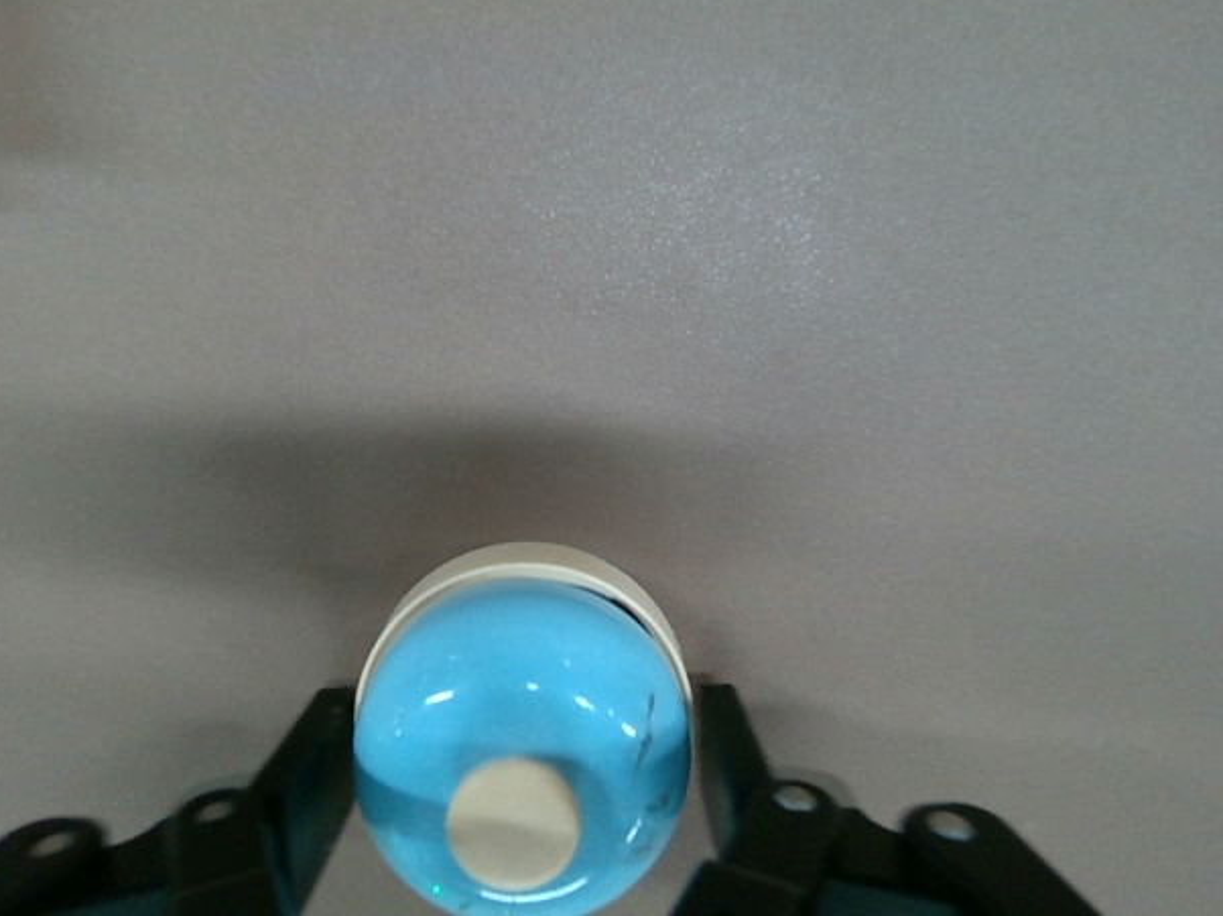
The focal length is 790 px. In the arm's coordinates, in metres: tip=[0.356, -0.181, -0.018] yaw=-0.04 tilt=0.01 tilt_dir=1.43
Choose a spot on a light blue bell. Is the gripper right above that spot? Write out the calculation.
Light blue bell: pixel (527, 734)
Spot straight below the gripper: (525, 717)
Gap right in the image ≈ 0.003 m
Gap up in the image ≈ 0.020 m (measured in the arm's xy plane; from this camera angle, the point appears below the landing spot)
Image right, in the arm's axes = (cos(yaw), sin(yaw)) = (cos(-0.04), sin(-0.04)) = (0.999, -0.040)
Image up, in the arm's axes = (-sin(yaw), cos(yaw)) = (0.040, 0.999)
Move = gap right × image right + gap up × image up = 0.003 × (0.999, -0.040) + 0.020 × (0.040, 0.999) = (0.004, 0.020) m
Target = tip + move = (0.356, -0.181) + (0.004, 0.020) = (0.360, -0.161) m
Length of the move = √(0.004² + 0.020²) = 0.02040 m
Lined up (within 0.02 m)? 0.02040 ≥ 0.02, so no
